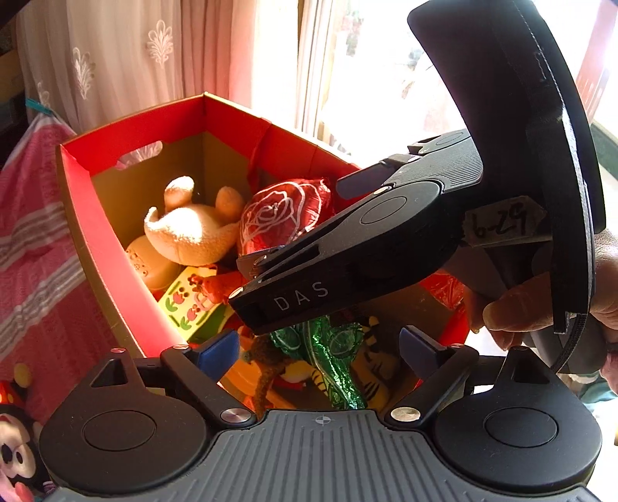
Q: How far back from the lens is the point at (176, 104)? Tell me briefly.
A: From where the picture was taken, the point at (176, 104) is about 32.9 centimeters away.
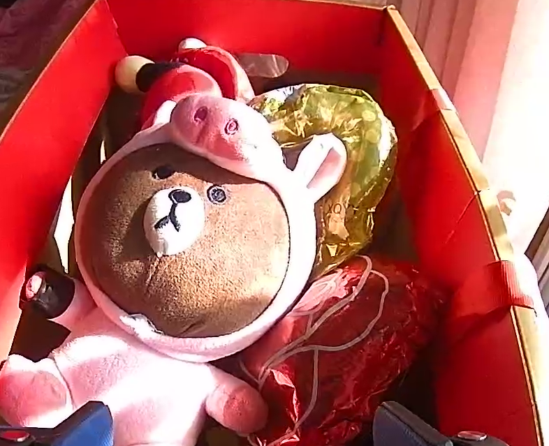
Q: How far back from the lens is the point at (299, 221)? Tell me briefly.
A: From where the picture was taken, the point at (299, 221) is about 27.3 centimeters away.
